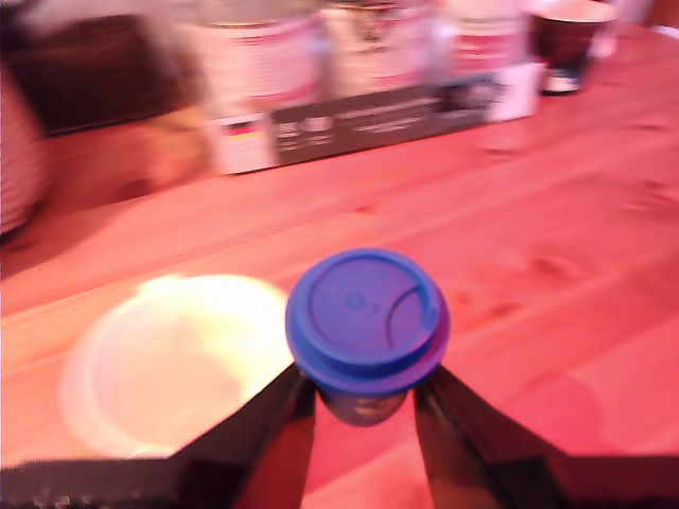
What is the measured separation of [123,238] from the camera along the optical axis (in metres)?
0.354

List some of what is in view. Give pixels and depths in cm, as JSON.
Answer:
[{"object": "reddish wooden table", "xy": [552, 266], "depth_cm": 32.7}]

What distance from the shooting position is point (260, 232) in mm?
357

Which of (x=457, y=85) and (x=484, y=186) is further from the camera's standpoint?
(x=457, y=85)

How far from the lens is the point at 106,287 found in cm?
31.7

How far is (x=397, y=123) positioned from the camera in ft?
1.425

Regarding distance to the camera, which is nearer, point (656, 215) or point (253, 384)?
point (253, 384)

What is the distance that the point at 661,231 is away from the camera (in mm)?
353

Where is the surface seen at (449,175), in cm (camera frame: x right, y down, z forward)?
(9.1, -7.2, 41.1)

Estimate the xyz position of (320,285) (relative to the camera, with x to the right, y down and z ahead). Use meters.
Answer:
(-0.005, 0.006, 0.109)

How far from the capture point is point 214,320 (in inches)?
8.41

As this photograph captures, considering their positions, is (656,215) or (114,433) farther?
(656,215)

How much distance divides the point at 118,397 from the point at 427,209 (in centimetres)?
26.0

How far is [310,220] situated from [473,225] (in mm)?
124

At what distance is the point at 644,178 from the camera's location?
0.404m

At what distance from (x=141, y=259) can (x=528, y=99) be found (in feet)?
1.257

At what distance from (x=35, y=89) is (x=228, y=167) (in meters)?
0.201

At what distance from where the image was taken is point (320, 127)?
0.411 metres
